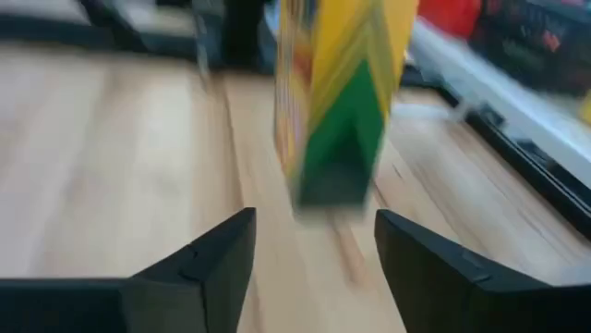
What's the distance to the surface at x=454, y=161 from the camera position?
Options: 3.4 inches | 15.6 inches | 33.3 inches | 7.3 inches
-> 15.6 inches
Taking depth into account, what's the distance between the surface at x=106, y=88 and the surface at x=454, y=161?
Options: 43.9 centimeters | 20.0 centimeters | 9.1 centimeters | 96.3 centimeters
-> 43.9 centimeters
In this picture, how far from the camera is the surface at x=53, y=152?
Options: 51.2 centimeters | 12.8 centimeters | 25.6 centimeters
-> 25.6 centimeters
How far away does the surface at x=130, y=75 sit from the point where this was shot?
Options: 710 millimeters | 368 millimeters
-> 368 millimeters
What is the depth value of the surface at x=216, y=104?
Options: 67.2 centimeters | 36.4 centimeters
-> 36.4 centimeters
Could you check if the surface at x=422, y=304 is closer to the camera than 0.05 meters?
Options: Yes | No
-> No
